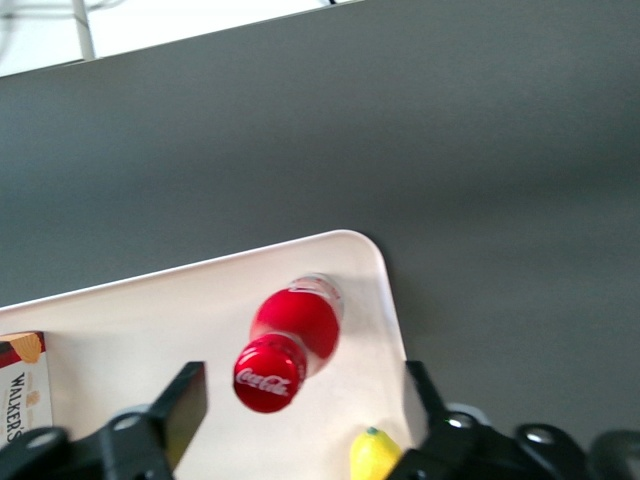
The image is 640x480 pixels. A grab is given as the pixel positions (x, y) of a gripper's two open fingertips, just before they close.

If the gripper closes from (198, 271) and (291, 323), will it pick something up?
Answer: No

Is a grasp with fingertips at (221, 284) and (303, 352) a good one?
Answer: No

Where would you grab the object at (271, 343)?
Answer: [[233, 328], [325, 385]]

